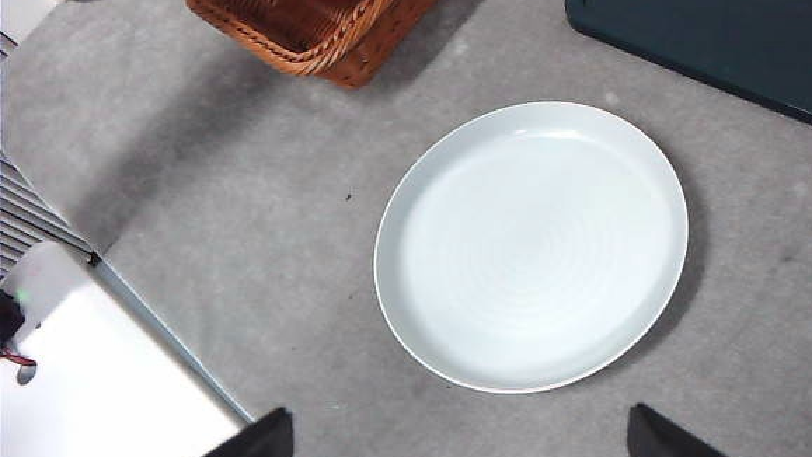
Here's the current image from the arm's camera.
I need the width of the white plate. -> Approximately 18.4 centimetres.
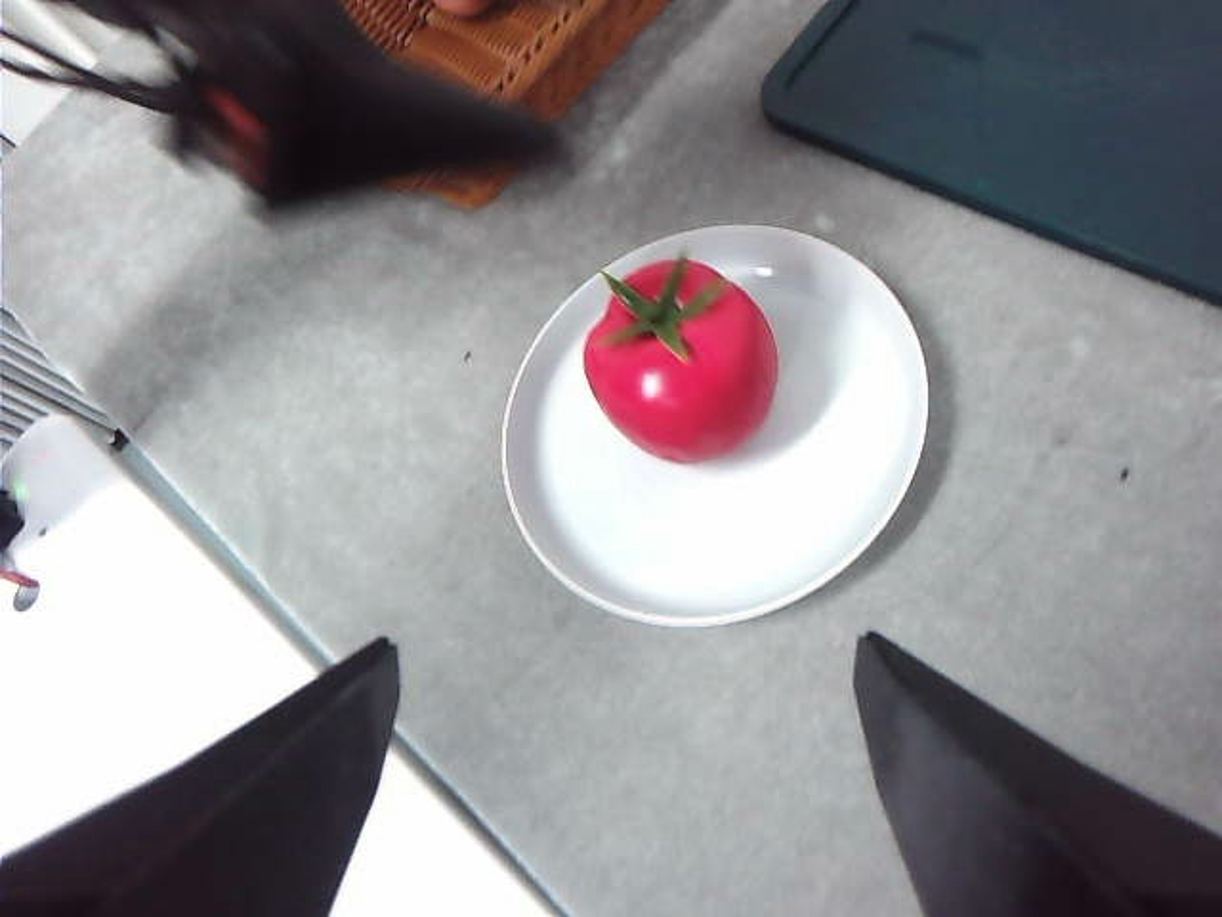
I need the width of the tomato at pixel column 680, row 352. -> Approximately 7.8 centimetres.
